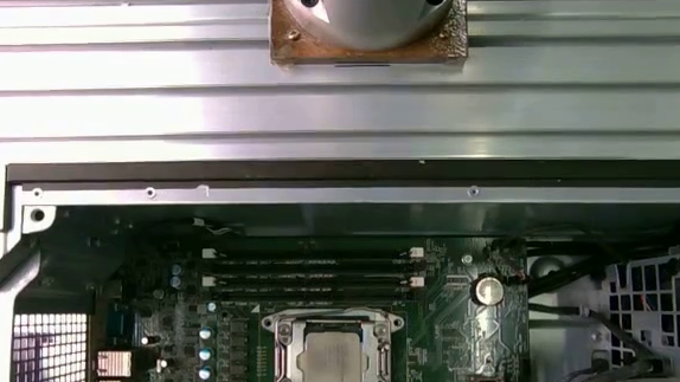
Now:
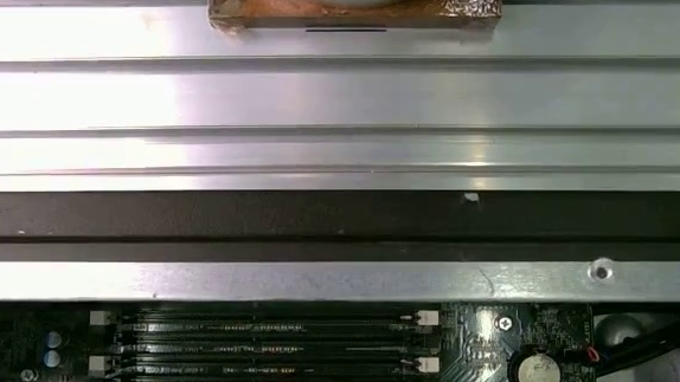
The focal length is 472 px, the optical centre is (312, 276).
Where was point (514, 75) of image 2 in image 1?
[478, 95]
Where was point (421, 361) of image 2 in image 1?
[412, 279]
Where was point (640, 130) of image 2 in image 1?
[564, 132]
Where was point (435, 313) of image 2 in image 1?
[421, 249]
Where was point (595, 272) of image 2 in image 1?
[470, 191]
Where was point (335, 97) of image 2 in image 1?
[355, 111]
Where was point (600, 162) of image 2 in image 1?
[536, 154]
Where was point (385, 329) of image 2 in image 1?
[390, 263]
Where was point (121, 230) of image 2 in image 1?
[285, 176]
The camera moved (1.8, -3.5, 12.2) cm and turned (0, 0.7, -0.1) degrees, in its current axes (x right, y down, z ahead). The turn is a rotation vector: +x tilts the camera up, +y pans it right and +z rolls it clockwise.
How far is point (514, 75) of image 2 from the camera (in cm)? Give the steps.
In image 1: (478, 95)
Lens distortion: small
With the camera's turn undone = (478, 95) rotated by (0, -0.7, 0.1) degrees = (472, 96)
Disparity in x = 472 − 514 = -42 px
Pixels from centre = 472 − 312 = 160 px
Depth = (focal length × move right − pixels from centre × move ahead) / disparity = (472 × 1.8 − 160 × 12.2) / (-42) = (849.6 − 1952) / (-42) = -1102.4 / (-42) = 26.2 cm
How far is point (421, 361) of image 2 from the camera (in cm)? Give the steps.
In image 1: (412, 279)
Lens distortion: small
With the camera's turn undone = (412, 279) rotated by (0, -0.7, 0.1) degrees = (406, 279)
Disparity in y = 279 − 361 = -82 px
Pixels from centre = 279 − 276 = 3 px
Depth = (focal length × move down − pixels from centre × move ahead) / disparity = (472 × (-3.5) − 3 × 12.2) / (-82) = (-1652 − 36.6) / (-82) = -1688.6 / (-82) = 20.6 cm
